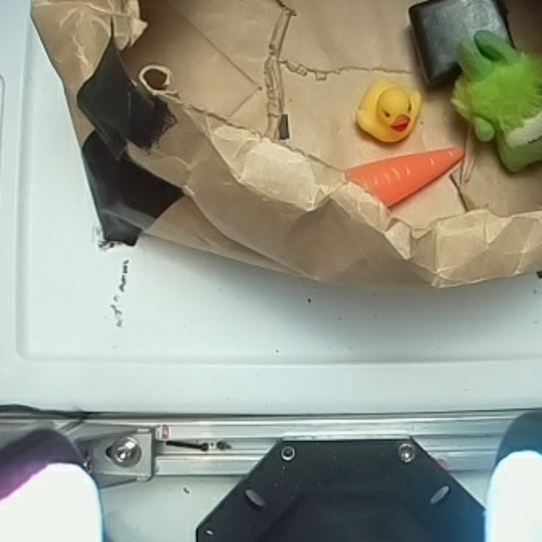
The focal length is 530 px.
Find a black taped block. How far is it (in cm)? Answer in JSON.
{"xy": [443, 20], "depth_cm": 27.7}
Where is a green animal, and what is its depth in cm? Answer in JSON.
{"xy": [507, 97], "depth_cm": 26.6}
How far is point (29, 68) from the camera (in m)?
0.298
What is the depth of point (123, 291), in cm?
29.0
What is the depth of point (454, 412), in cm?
28.5
